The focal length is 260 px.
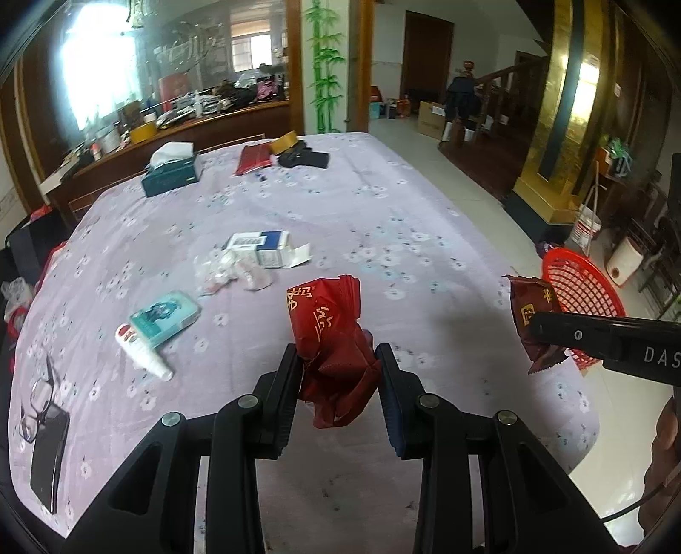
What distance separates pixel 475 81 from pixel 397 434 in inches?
124.81

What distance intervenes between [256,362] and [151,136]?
2.983ft

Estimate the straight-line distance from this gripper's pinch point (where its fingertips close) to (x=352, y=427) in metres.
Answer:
0.112

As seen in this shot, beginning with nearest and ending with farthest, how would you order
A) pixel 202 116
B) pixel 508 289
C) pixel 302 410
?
pixel 302 410 < pixel 508 289 < pixel 202 116

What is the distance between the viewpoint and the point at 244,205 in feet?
1.399

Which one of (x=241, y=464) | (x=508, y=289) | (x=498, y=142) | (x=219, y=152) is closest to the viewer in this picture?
(x=241, y=464)

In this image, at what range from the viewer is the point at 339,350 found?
0.112 metres

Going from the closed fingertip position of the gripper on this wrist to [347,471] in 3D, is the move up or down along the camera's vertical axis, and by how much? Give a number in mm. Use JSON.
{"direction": "down", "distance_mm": 117}

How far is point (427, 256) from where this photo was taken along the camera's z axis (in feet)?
1.107

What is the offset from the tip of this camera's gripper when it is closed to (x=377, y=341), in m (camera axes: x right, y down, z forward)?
(0.039, 0.023, 0.125)

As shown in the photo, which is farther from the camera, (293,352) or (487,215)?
(487,215)

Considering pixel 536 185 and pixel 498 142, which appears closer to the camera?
pixel 536 185

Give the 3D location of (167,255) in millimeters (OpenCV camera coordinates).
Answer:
(-266, -44, 343)

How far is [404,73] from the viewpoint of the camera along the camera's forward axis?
3303 millimetres

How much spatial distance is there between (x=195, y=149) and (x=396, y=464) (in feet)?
3.274

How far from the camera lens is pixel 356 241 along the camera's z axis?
357 mm

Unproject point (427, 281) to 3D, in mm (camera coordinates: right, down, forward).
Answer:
(108, -3, 308)

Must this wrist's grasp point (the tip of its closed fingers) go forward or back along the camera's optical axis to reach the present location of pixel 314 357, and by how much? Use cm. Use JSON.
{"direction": "back", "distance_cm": 1.9}

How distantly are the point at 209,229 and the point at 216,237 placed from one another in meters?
0.030

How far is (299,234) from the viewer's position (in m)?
0.367

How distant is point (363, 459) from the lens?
18.0 cm

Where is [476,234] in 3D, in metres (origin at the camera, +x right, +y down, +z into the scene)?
(0.217, -0.078, 0.369)

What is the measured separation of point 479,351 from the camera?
0.241 m

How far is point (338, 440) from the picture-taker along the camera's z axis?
7.55 inches

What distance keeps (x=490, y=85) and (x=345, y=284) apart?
3.221m

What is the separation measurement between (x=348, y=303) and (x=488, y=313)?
221 mm
